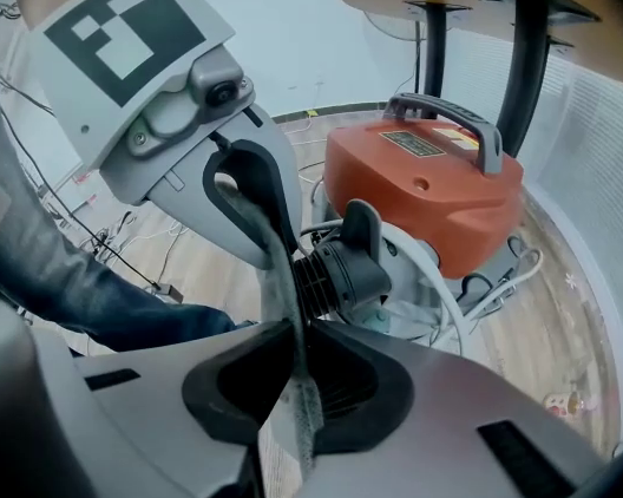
Of the pair the spot at pixel column 268, row 69 and the orange vacuum cleaner at column 427, row 189, the one farther out is the spot at pixel column 268, row 69.
For the spot at pixel column 310, row 157 versus the spot at pixel column 366, row 72, closer to the camera is the spot at pixel column 310, row 157.
The estimated depth of the spot at pixel column 378, row 158 from the camera is 12 cm.
The camera depth at the spot at pixel column 360, row 175 is 13 cm.
A straight line from the orange vacuum cleaner at column 427, row 189 to the spot at pixel column 378, row 158 would be 5 cm long.
From where the picture was taken, the spot at pixel column 267, row 139 is about 10 cm away.
In this image, the depth of the spot at pixel column 444, row 161 is roughly 12 cm.
